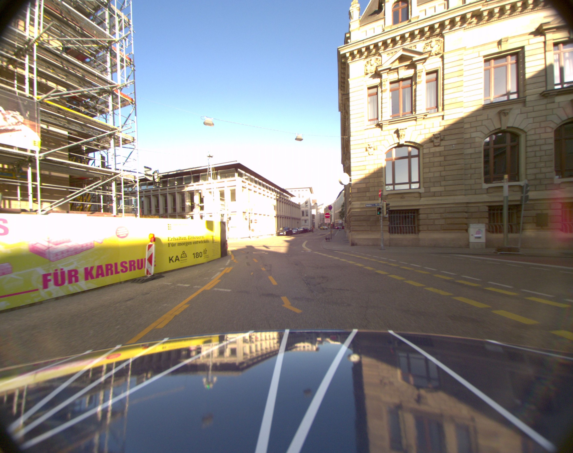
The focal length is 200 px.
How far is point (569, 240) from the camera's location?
11.6m

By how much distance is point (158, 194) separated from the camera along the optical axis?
34.5m

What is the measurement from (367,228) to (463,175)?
22.5 ft

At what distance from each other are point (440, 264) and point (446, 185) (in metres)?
7.97

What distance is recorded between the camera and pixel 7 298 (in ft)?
13.6

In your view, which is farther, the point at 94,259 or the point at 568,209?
the point at 568,209

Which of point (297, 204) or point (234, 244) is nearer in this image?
point (234, 244)

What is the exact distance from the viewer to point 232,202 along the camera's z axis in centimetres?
2920

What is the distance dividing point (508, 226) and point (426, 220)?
389cm

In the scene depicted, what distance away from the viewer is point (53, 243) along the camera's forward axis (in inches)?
189

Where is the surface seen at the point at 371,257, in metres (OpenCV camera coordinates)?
(4.41, 1.50, 10.62)

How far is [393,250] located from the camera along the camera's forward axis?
1348cm

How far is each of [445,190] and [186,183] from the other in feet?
107

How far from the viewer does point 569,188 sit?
463 inches

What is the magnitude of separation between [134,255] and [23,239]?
2367 millimetres

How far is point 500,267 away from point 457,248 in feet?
21.0

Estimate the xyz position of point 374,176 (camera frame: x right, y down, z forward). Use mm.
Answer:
(6557, -3928, 15131)

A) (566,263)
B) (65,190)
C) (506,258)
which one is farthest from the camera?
(506,258)

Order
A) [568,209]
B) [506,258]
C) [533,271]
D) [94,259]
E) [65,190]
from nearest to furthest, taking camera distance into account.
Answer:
1. [94,259]
2. [533,271]
3. [65,190]
4. [506,258]
5. [568,209]

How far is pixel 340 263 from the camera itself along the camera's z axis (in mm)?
8585

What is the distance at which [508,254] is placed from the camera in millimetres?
10989

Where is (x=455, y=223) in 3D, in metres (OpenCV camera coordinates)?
(11.18, -0.35, 13.40)
